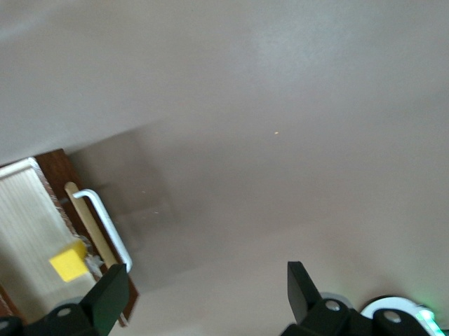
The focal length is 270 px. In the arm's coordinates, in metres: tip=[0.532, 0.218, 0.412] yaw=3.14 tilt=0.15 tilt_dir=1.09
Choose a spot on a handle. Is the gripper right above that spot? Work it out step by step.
Handle: pixel (105, 223)
Spot straight below the gripper: (233, 148)
Offset right in the picture ~ -0.215 m
Offset up in the picture ~ -0.105 m
Picture right, in the arm's axes = (cos(yaw), sin(yaw)) = (cos(3.14), sin(3.14)) = (-1.000, 0.002)
Picture up, in the arm's axes = (-sin(yaw), cos(yaw)) = (-0.002, -1.000)
Move = offset right * picture right + offset up * picture up = -0.215 * (-1.000, 0.002) + (-0.105) * (-0.002, -1.000) = (0.215, 0.105) m
New position = tip + move = (0.532, 0.218) + (0.215, 0.105) = (0.747, 0.323) m
Length of the move = sqrt(0.215**2 + 0.105**2) = 0.239 m
Lined up (within 0.02 m)? 0.239 >= 0.02, so no
